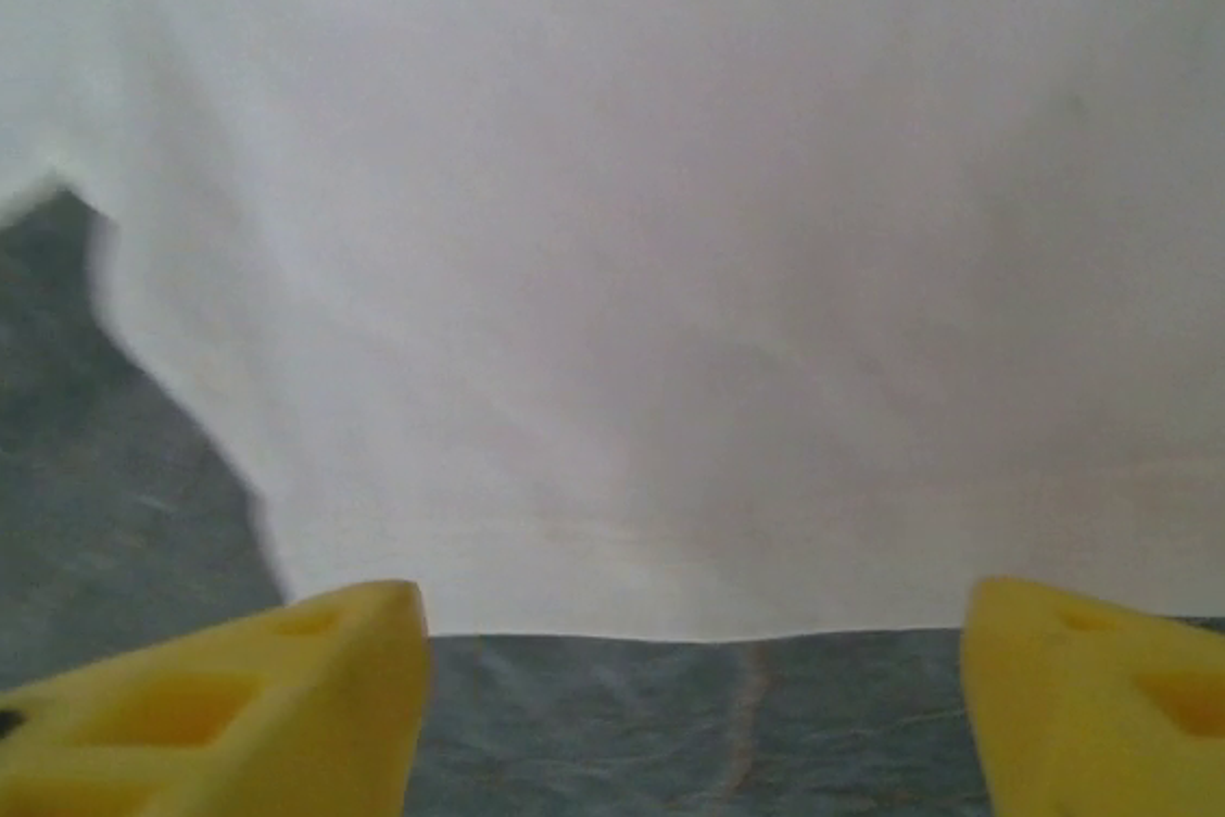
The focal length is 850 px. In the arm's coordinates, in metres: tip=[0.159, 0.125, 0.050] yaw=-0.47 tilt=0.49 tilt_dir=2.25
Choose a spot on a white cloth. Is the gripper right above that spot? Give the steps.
White cloth: pixel (674, 207)
Going straight down, the gripper lands at: (799, 482)
Gap right in the image ≈ -0.020 m
Gap up in the image ≈ 0.039 m
Image right, in the arm's axes = (cos(yaw), sin(yaw)) = (cos(-0.47), sin(-0.47)) = (0.892, -0.453)
Image up, in the arm's axes = (-sin(yaw), cos(yaw)) = (0.453, 0.892)
Move = gap right * image right + gap up * image up = -0.020 * (0.892, -0.453) + 0.039 * (0.453, 0.892) = (0.000, 0.044) m
Goal = tip + move = (0.159, 0.125) + (0.000, 0.044) = (0.159, 0.169) m
Distance to move = sqrt(0.000^2 + 0.044^2) = 0.044 m
Lined up (within 0.02 m)? 0.044 >= 0.02, so no
